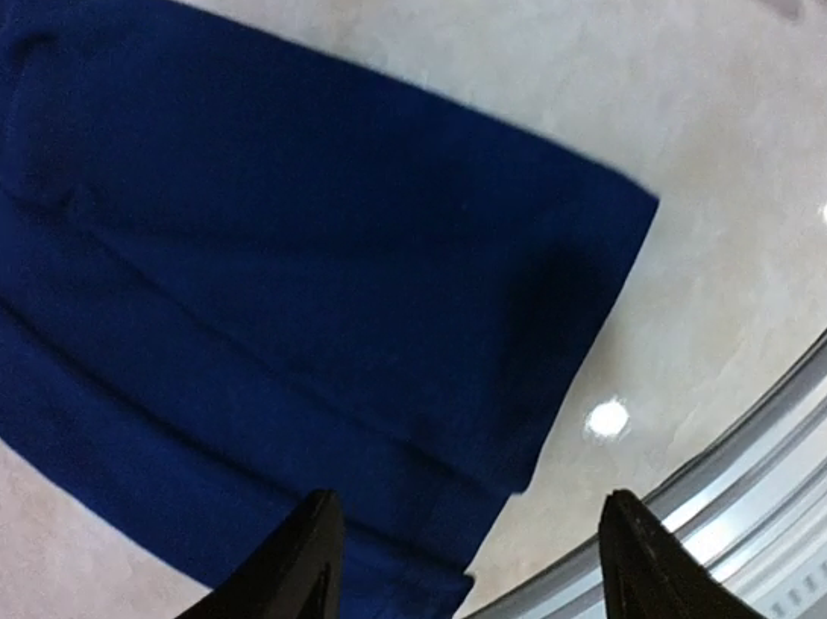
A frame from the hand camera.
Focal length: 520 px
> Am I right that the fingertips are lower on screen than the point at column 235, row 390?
Yes.
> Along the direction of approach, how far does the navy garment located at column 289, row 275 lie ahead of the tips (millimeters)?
Still 93 mm.
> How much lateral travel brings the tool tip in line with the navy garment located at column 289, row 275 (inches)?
2.5 in to the left, approximately.
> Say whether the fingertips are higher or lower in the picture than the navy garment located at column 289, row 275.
In the picture, the fingertips appear lower than the navy garment located at column 289, row 275.
